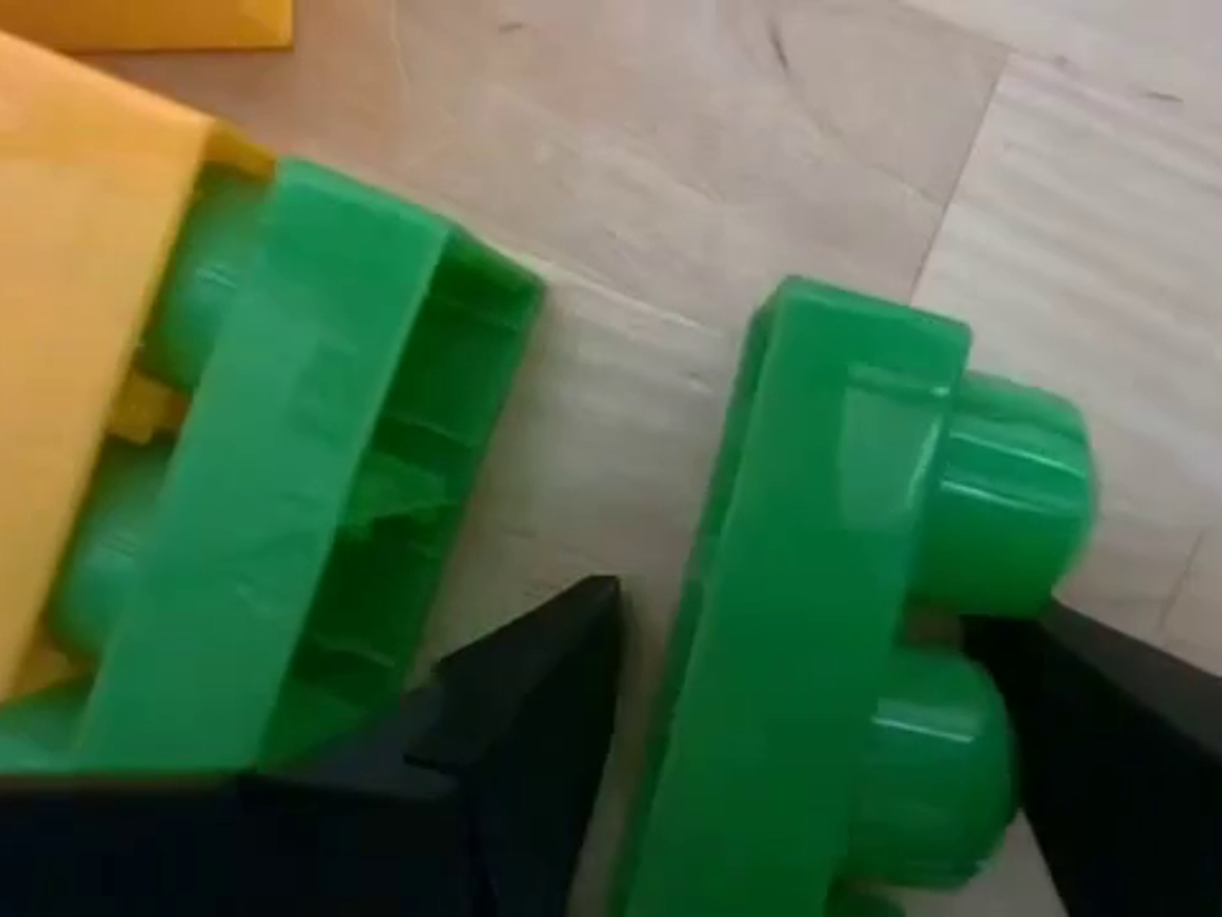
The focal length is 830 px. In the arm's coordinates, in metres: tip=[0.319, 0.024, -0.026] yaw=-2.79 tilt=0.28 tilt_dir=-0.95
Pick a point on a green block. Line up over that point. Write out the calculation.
Green block: at (841, 612)
Where the gripper would land: (809, 604)
Offset right in the image ≈ 0.002 m
Offset up in the image ≈ 0.008 m
Image right, in the arm's axes = (cos(yaw), sin(yaw)) = (cos(-2.79), sin(-2.79)) = (-0.939, -0.344)
Image up, in the arm's axes = (-sin(yaw), cos(yaw)) = (0.344, -0.939)
Move = offset right * image right + offset up * image up = 0.002 * (-0.939, -0.344) + 0.008 * (0.344, -0.939) = (0.001, -0.008) m
New position = tip + move = (0.319, 0.024) + (0.001, -0.008) = (0.320, 0.016) m
Distance to move = sqrt(0.001^2 + (-0.008)^2) = 0.008 m
Lined up before moving (within 0.02 m)? 0.008 < 0.02, so yes
